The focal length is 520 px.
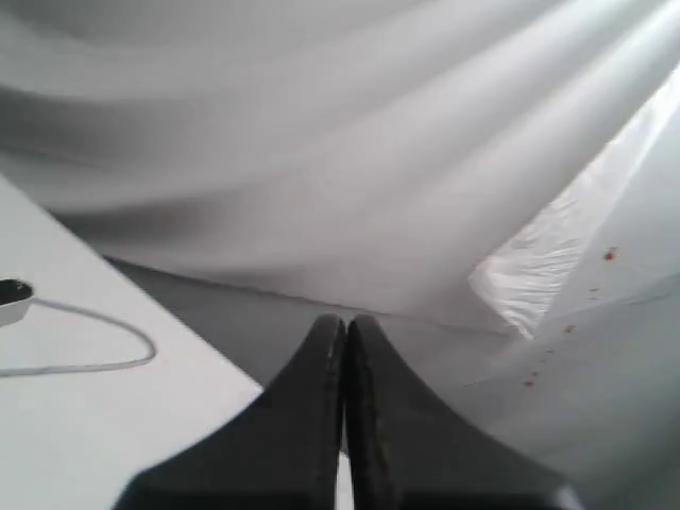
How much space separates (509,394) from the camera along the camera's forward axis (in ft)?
2.865

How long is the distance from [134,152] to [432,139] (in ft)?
1.792

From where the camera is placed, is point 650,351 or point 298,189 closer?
point 650,351

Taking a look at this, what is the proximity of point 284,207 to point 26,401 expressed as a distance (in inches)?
20.75

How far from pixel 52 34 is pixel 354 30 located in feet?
1.761

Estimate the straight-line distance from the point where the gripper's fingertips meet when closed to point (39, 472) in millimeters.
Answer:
462

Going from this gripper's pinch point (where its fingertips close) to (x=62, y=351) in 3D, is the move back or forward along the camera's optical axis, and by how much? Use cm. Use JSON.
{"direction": "forward", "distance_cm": 47.9}

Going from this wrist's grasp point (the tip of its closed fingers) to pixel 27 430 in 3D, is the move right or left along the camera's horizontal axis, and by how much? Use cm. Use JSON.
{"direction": "left", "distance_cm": 29.0}

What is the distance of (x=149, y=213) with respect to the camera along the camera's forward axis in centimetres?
101.5

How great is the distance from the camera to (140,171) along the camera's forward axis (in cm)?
99.1

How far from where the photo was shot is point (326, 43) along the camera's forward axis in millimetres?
860

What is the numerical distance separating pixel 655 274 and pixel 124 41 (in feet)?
3.067

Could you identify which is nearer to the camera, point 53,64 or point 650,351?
point 650,351

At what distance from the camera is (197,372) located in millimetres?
686

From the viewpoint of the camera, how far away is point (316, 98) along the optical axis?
0.895 m

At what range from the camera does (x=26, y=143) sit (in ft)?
3.255

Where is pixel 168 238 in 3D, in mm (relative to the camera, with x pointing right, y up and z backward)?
(-336, -11, -1036)

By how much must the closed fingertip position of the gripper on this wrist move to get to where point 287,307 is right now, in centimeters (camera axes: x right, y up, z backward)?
(-9.9, -10.7, -86.6)

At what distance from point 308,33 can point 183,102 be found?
26.0 centimetres

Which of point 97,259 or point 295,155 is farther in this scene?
point 295,155

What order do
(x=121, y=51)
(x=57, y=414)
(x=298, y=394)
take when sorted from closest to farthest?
(x=298, y=394) → (x=57, y=414) → (x=121, y=51)

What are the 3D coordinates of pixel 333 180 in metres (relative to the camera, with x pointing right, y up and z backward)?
(-0.010, 0.093, -0.919)

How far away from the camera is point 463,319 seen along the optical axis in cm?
88.3

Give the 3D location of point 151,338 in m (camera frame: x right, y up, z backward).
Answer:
(-0.249, -0.140, -0.700)

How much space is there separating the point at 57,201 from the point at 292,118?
494 mm

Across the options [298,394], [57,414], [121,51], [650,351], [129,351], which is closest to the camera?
[298,394]

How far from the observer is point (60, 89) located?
3.120 feet
